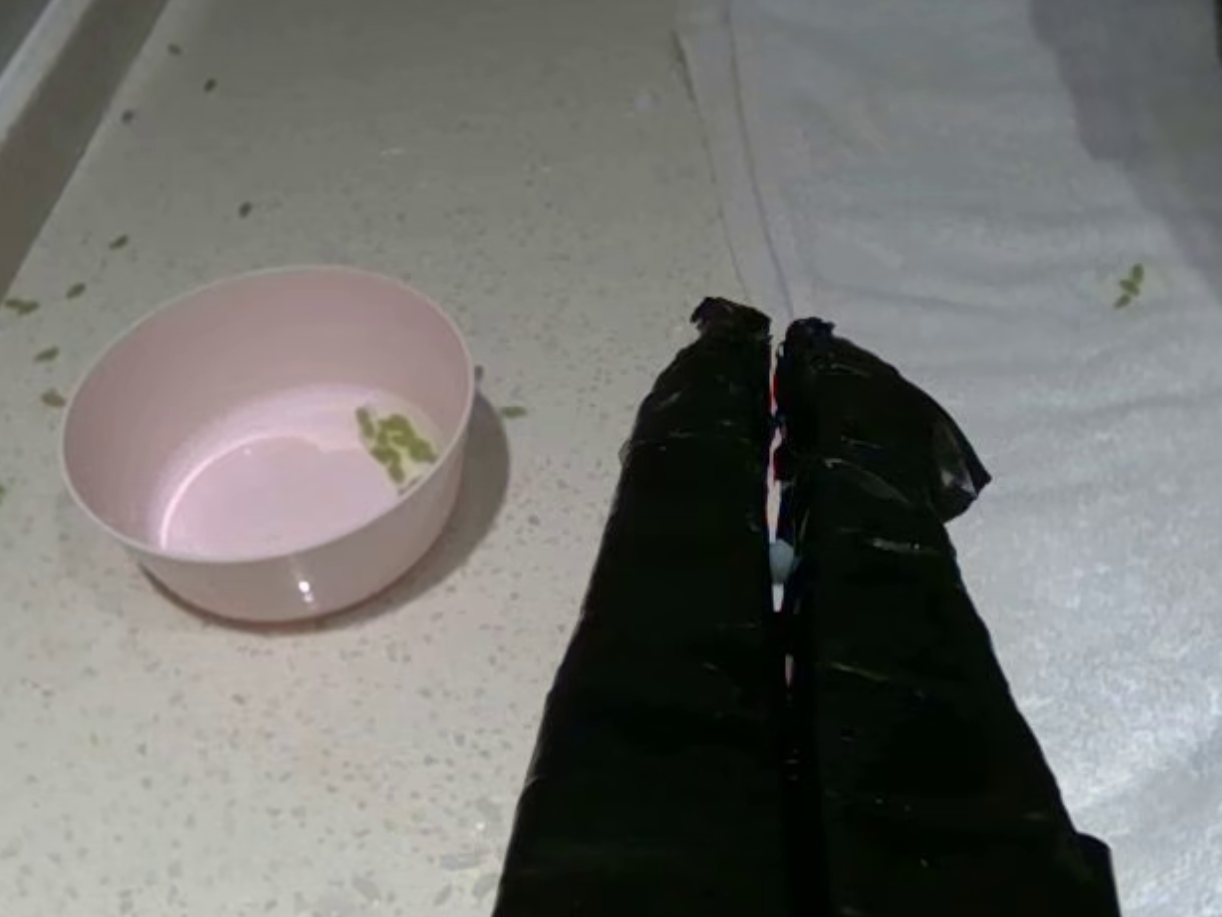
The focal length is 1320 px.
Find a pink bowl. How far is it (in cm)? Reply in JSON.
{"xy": [230, 481], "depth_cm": 40.9}
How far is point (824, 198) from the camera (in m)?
0.495
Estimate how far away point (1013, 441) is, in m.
0.407
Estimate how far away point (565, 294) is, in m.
0.468
